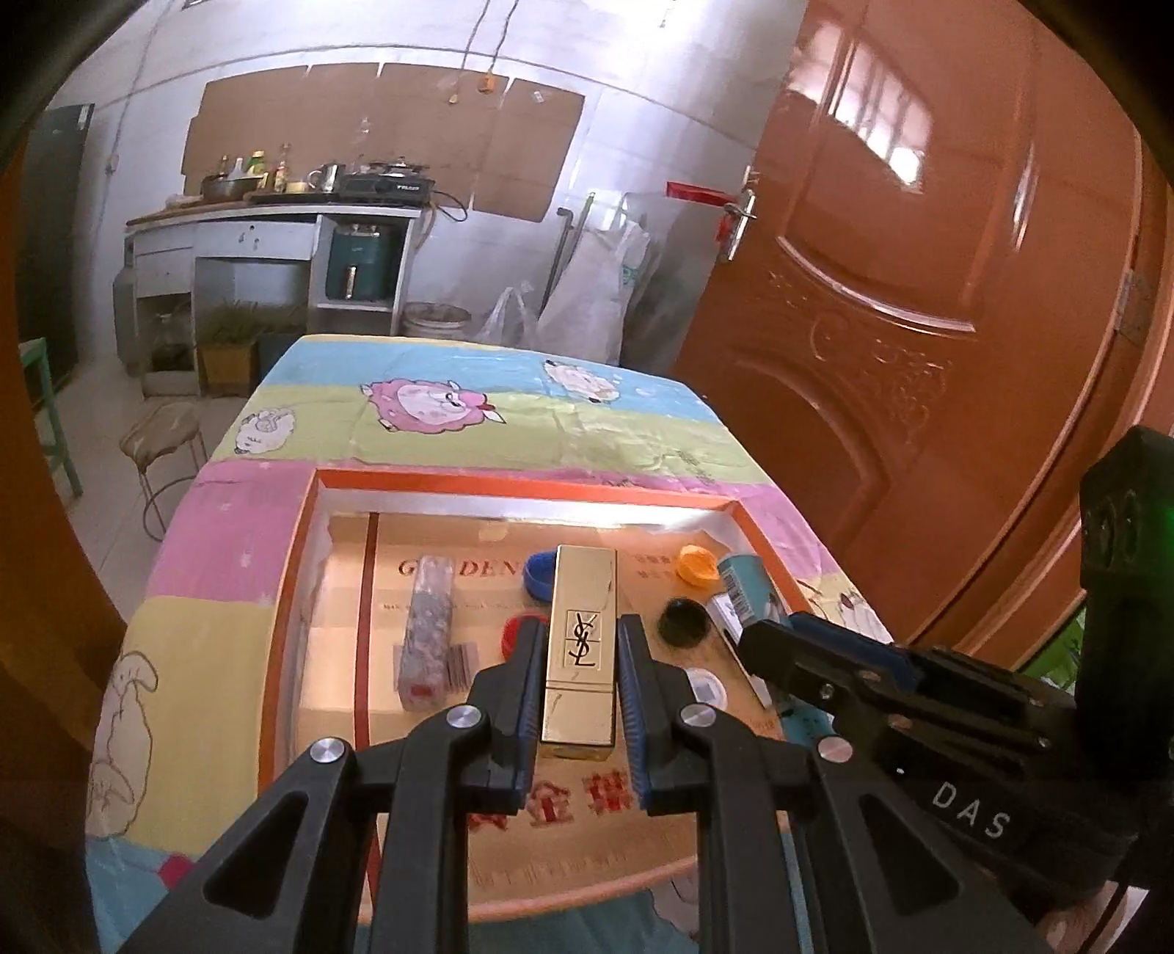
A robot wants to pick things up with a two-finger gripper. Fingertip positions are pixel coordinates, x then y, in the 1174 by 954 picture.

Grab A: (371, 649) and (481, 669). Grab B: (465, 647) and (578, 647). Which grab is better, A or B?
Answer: A

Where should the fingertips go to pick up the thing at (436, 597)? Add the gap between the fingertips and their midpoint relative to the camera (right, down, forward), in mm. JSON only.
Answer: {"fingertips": [[386, 628], [473, 639]], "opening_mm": 42, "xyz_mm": [-73, 58, 201]}

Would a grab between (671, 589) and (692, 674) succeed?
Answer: Yes

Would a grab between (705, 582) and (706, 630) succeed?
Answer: No

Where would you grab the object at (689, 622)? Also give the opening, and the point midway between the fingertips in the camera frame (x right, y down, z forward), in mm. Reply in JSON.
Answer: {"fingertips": [[645, 604], [716, 652]], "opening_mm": 51, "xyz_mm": [57, 67, 252]}

